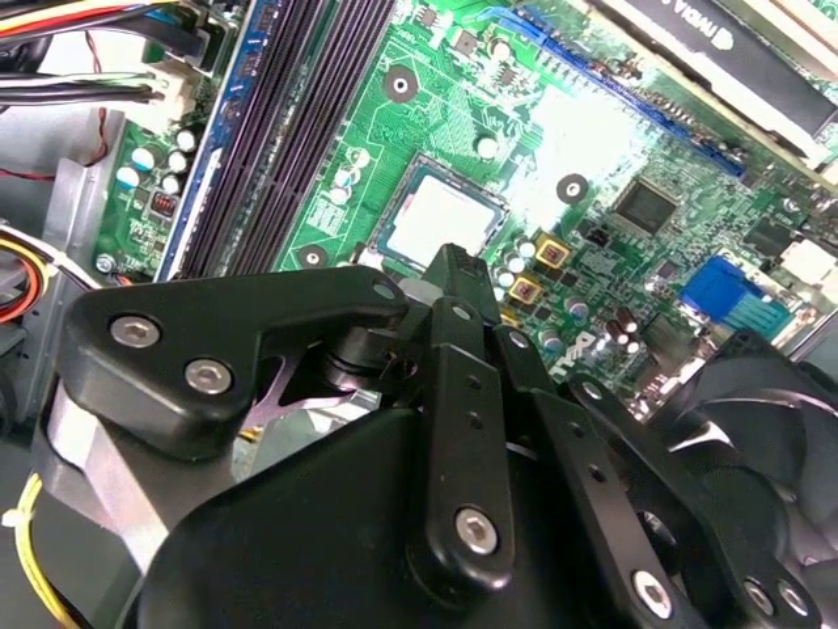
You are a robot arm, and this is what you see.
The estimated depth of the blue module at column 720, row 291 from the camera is 20.0 cm.
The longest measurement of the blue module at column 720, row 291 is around 3.7 cm.
